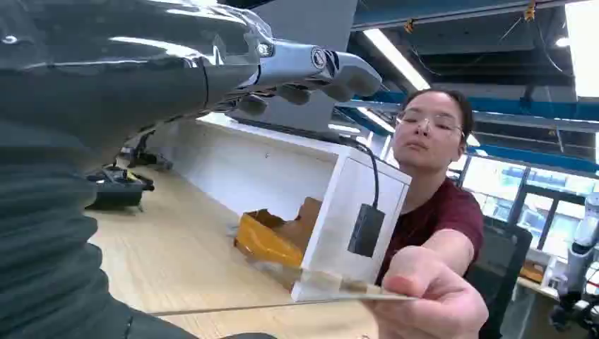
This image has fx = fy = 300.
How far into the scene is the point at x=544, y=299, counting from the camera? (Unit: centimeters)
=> 189.7 centimeters
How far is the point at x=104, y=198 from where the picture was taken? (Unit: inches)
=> 23.9 inches
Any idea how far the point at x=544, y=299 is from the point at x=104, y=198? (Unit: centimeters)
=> 244.3 centimeters
